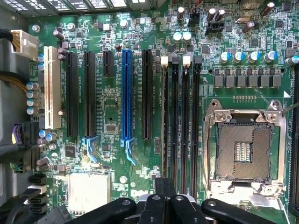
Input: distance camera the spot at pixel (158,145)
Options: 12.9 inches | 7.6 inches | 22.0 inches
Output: 7.6 inches
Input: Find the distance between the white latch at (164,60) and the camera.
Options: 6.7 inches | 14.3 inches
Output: 6.7 inches
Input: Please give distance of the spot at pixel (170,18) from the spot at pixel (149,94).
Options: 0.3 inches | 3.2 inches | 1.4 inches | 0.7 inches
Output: 3.2 inches
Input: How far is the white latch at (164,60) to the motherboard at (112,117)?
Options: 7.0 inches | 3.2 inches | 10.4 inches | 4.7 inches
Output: 3.2 inches
